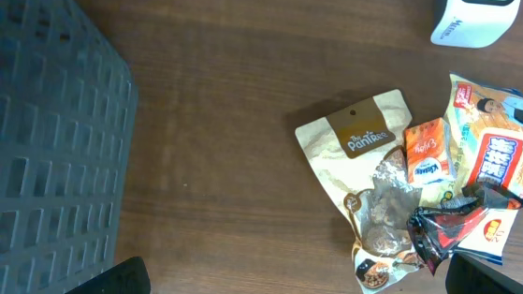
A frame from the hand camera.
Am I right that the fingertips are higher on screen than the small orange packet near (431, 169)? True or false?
False.
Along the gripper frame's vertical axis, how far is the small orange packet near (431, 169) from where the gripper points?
8.7 cm down.
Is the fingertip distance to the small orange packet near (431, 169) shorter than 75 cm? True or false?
True.
